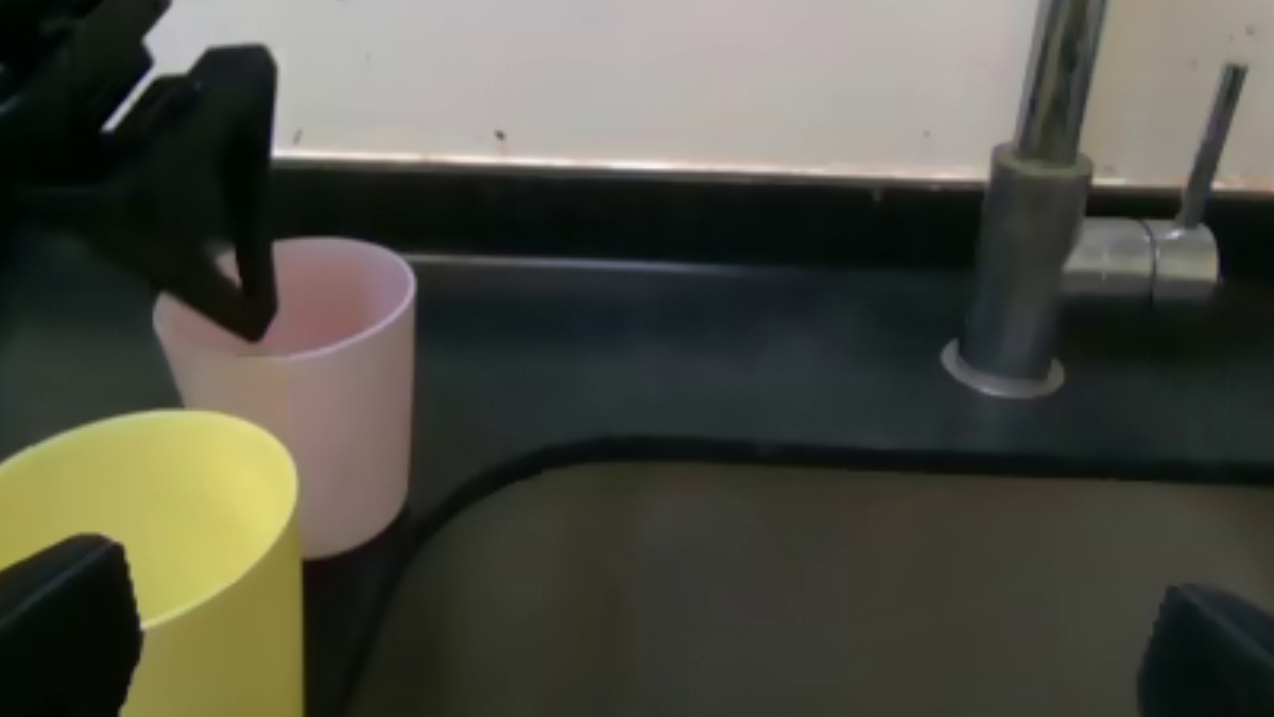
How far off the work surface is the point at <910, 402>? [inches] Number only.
0.0

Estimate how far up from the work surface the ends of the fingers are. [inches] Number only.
6.6

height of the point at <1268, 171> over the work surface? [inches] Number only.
2.0

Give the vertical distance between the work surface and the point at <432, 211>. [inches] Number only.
1.0

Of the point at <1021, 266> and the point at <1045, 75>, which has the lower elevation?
point at <1021, 266>

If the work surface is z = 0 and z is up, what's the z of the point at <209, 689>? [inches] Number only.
2.4

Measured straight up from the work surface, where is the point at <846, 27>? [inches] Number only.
4.6

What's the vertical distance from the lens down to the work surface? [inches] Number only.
9.6

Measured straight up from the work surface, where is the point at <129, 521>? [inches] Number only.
2.3

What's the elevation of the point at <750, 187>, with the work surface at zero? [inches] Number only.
1.7

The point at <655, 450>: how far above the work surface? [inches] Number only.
0.0

